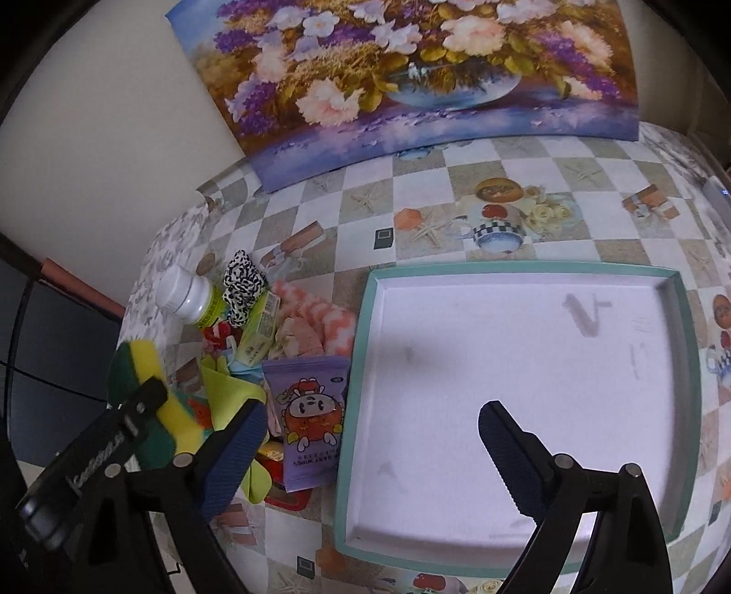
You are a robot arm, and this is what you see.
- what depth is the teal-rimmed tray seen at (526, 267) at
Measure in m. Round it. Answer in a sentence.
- The distance from the camera to the teal-rimmed tray seen at (526, 267) is 0.19 metres.
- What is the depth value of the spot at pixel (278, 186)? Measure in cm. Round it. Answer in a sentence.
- In camera coordinates, the spot at pixel (278, 186) has a depth of 38 centimetres.
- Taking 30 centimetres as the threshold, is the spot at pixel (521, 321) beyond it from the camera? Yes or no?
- No
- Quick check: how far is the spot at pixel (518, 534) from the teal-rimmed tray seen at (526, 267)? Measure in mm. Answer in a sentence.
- Going straight from the spot at pixel (518, 534) to the teal-rimmed tray seen at (526, 267) covers 207 millimetres.
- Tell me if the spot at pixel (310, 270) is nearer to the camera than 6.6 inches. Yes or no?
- No
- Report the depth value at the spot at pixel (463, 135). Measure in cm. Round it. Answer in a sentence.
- Measured from the camera, the spot at pixel (463, 135) is 29 centimetres away.
